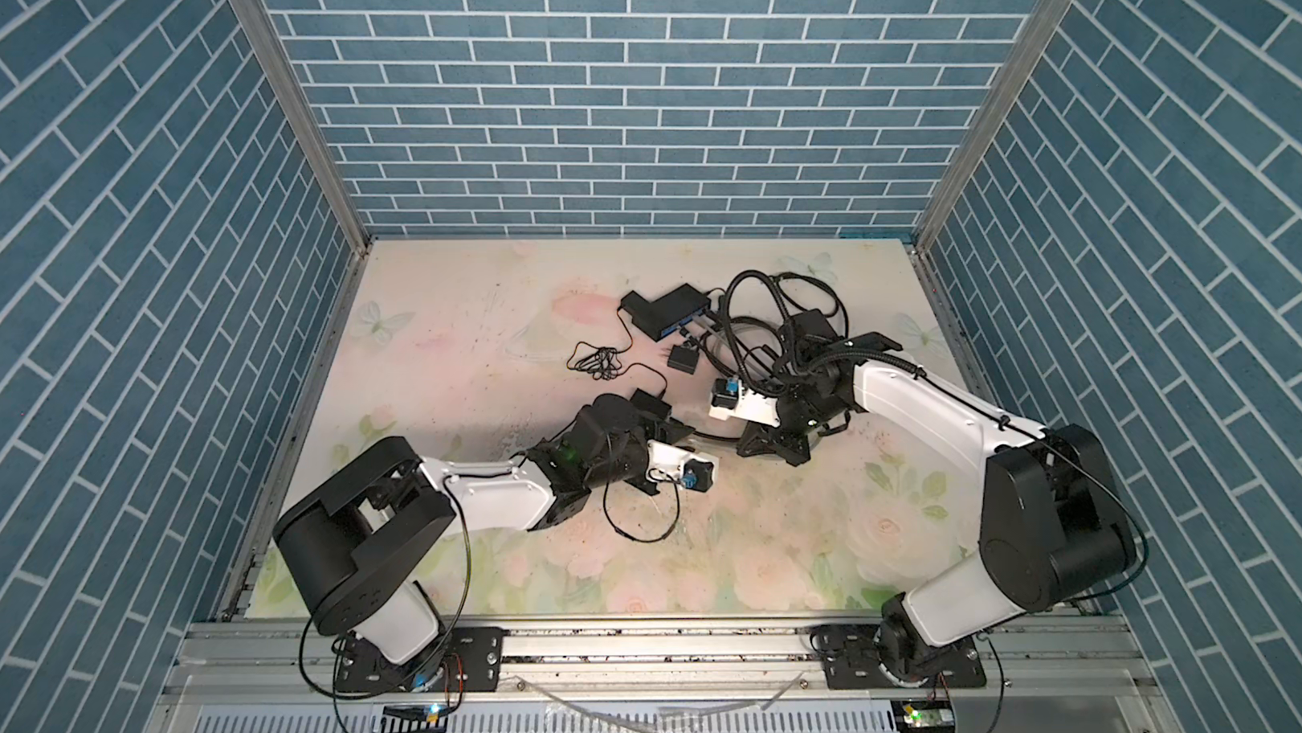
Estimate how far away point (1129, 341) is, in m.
0.774
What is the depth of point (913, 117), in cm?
106.7
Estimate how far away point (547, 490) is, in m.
0.625
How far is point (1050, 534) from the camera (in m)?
0.453
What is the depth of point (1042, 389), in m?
0.930
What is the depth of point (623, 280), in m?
1.173
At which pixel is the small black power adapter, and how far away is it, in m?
(683, 358), 1.037 m
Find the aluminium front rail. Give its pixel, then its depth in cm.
(690, 663), 76.5 cm
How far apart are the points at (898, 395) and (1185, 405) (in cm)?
40.2
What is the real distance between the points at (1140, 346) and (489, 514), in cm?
82.6
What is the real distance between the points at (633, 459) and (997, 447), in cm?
40.1
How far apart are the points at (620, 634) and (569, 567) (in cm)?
10.9
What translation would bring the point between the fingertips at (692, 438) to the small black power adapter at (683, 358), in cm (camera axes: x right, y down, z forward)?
0.7, -9.4, 19.1
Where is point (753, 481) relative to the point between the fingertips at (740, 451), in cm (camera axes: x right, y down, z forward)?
3.2, 6.1, 5.8
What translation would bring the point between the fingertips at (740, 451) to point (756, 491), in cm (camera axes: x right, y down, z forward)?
3.4, 7.4, 4.8
